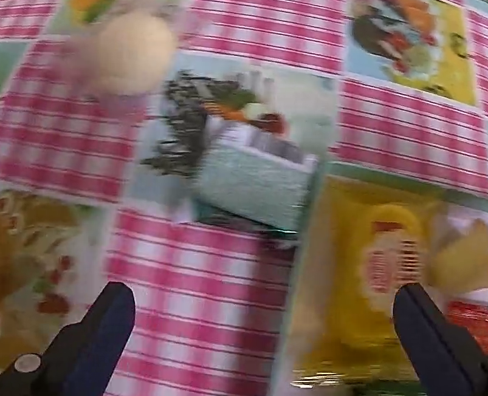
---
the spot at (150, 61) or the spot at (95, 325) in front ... spot at (95, 325)
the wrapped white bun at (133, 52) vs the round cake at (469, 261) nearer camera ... round cake
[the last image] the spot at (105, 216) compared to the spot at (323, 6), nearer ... spot at (105, 216)
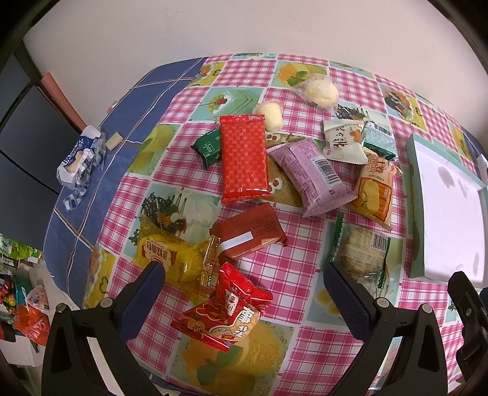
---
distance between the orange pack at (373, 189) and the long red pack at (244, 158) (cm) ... 15.8
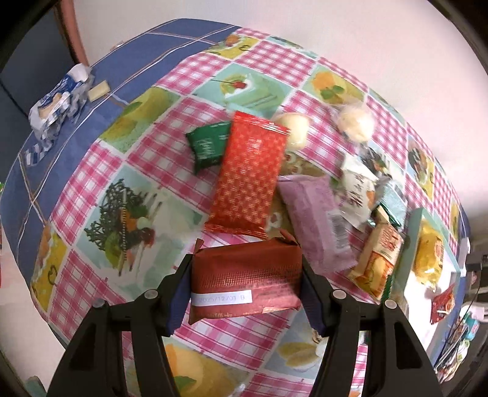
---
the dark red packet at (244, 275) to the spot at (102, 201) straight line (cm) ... 18.0
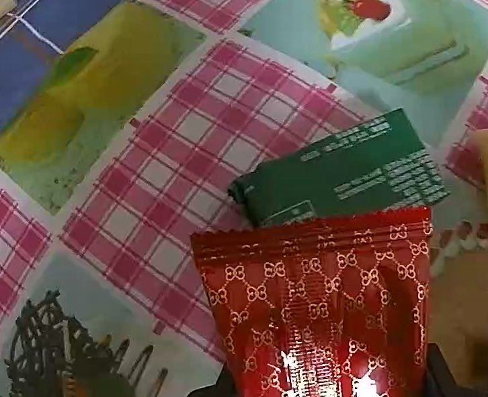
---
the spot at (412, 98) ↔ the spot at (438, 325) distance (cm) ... 10.5
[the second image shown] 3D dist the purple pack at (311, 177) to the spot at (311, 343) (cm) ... 17.7
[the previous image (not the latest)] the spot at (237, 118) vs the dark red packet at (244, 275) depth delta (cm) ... 7.4
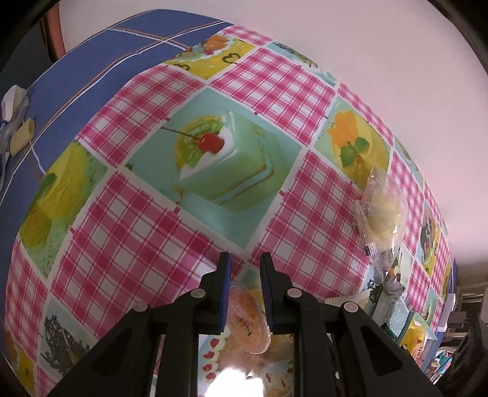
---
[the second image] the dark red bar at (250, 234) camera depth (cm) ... 18.3
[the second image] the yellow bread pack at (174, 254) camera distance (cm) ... 16.0
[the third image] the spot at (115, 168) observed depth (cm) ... 17.8
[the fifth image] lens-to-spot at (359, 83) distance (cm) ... 20.3
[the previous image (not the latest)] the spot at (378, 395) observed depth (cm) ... 9.2
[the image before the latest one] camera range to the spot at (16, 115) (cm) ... 19.2
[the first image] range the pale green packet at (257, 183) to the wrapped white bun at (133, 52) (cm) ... 10.9
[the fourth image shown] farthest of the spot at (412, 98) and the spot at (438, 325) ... spot at (412, 98)
